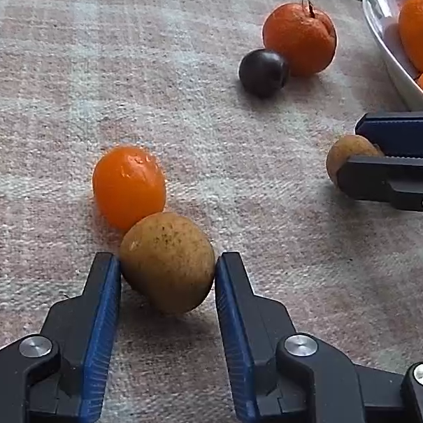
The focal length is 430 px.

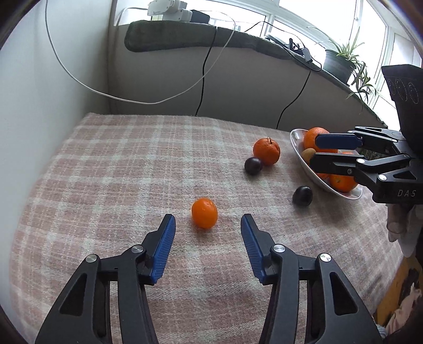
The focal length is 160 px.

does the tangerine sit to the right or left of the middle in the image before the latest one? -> left
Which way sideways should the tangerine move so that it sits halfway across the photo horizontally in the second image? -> left
